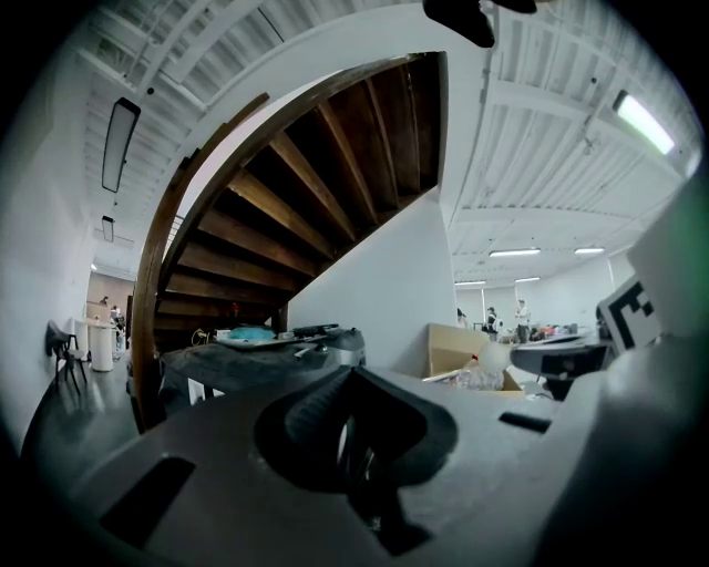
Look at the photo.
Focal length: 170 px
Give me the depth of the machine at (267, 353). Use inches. The machine at (267, 353) sits about 18.6 in away.
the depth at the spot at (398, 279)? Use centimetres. The camera is 151.4 cm from the spot at (398, 279).
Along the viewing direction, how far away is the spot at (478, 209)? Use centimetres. About 188.2 cm.
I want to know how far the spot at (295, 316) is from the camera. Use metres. It's roughly 1.759 m from the lens.
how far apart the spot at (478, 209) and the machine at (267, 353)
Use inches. roughly 108.1 in
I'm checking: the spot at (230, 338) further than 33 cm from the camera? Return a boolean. True
